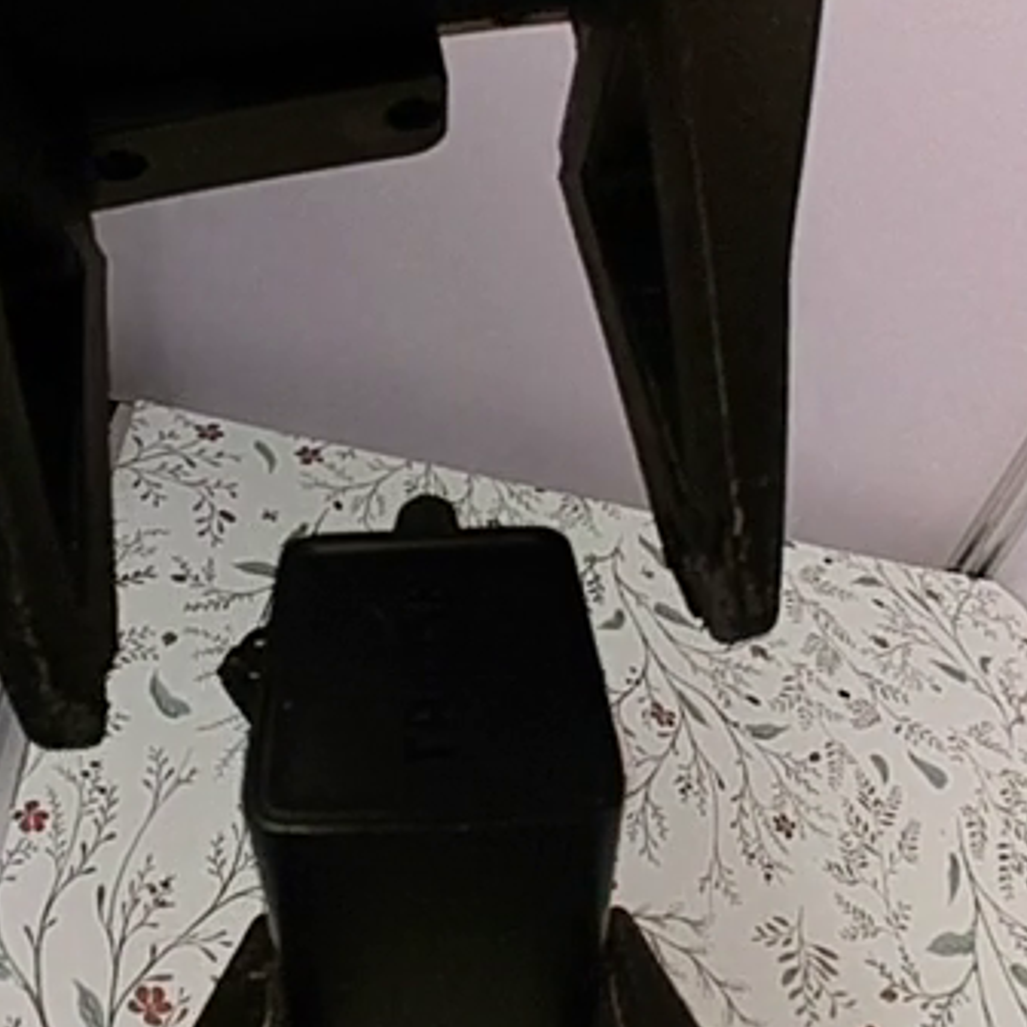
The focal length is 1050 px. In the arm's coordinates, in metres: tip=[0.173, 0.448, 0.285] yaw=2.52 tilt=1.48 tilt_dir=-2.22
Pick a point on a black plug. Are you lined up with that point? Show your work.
Black plug: at (426, 839)
Going straight down, the gripper lands at: (440, 955)
Offset right in the image ≈ -0.011 m
Offset up in the image ≈ -0.013 m (as if seen from straight overhead; perspective puts the point's pixel above the landing spot)
Image right, in the arm's axes = (cos(yaw), sin(yaw)) = (cos(2.52), sin(2.52)) = (-0.813, 0.582)
Image up, in the arm's axes = (-sin(yaw), cos(yaw)) = (-0.582, -0.813)
Move = offset right × image right + offset up × image up = -0.011 × (-0.813, 0.582) + (-0.013) × (-0.582, -0.813) = (0.017, 0.004) m
New position = tip + move = (0.173, 0.448) + (0.017, 0.004) = (0.190, 0.452) m
Length of the move = √(0.017² + 0.004²) = 0.017 m
Lined up (within 0.02 m)? 0.017 < 0.02, so yes
